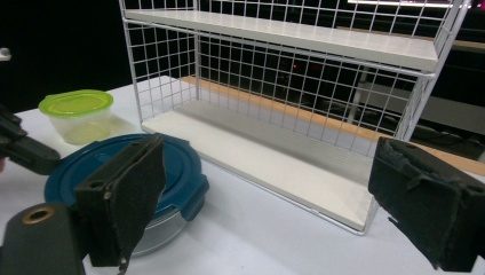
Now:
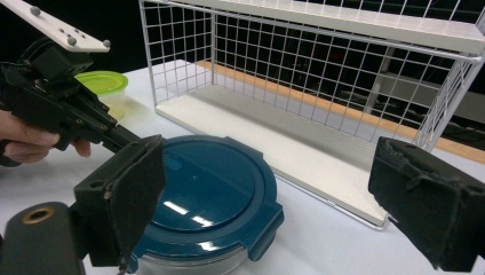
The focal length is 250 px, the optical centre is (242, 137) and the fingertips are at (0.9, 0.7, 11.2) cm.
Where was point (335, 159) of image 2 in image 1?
[318, 169]
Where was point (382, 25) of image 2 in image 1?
[351, 46]
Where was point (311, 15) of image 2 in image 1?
[288, 37]
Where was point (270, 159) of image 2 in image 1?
[254, 171]
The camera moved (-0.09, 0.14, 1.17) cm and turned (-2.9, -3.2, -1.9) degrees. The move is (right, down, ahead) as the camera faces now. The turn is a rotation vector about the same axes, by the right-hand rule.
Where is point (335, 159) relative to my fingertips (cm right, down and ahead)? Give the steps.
Match in image 1: (318, 169)
Lens distortion: small
With the camera's turn undone = (318, 169) rotated by (2.9, 3.2, 1.9) degrees = (332, 159)
Parallax in x = 332 − 335 = -3 px, too small to triangulate
Estimated depth ≈ 35.0 cm
Right of the camera ≈ 13.2 cm
Down from the camera ≈ 3.2 cm
From the fingertips = (right, down, depth) − fingertips = (13.2, 3.2, 35.0) − (0.9, 0.7, 11.2) = (12.3, 2.5, 23.8) cm
Between the fingers? no
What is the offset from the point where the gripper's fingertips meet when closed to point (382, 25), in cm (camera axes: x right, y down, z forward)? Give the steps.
Match in image 1: (351, 46)
Lens distortion: small
With the camera's turn undone = (351, 46) rotated by (2.9, 3.2, 1.9) degrees = (374, 33)
Parallax in x = 374 − 382 = -8 px, too small to triangulate
Estimated depth ≈ 19.8 cm
Right of the camera ≈ 11.3 cm
Down from the camera ≈ -8.9 cm
From the fingertips = (right, down, depth) − fingertips = (11.3, -8.9, 19.8) − (0.9, 0.7, 11.2) = (10.4, -9.6, 8.6) cm
Between the fingers? no
